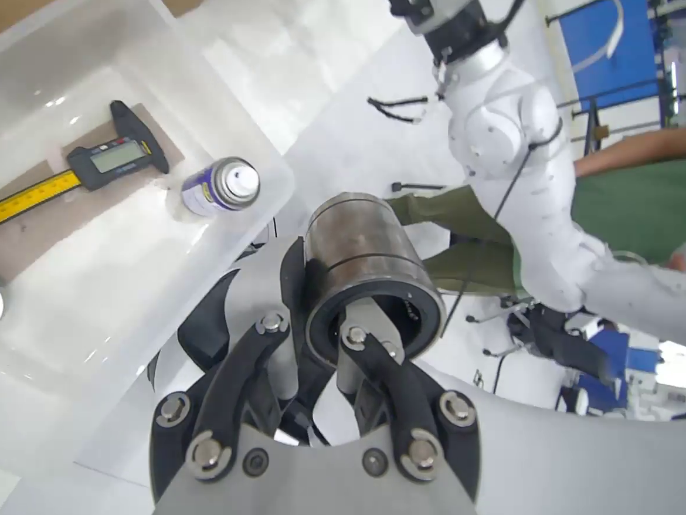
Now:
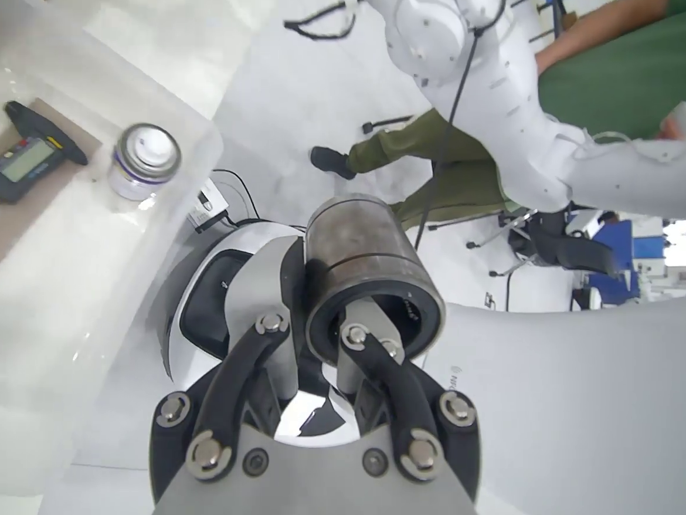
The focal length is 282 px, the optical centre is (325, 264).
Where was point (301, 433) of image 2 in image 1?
hidden
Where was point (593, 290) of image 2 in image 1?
[582, 391]
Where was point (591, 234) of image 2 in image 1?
[589, 336]
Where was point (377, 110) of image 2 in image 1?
[408, 174]
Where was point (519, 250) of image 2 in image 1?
[516, 335]
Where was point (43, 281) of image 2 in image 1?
[94, 267]
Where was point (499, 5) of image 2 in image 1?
[556, 129]
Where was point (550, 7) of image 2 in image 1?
[584, 116]
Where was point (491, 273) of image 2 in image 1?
[485, 351]
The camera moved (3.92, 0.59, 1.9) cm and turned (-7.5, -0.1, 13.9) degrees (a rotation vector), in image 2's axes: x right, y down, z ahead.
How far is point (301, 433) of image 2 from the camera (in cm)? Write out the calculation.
Same point in image 1: hidden, so can't triangulate
Estimated depth ≈ 87.7 cm
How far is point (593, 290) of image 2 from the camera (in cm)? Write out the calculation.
Same point in image 1: (582, 391)
Lens distortion: too large to triangulate
Estimated depth ≈ 402.7 cm
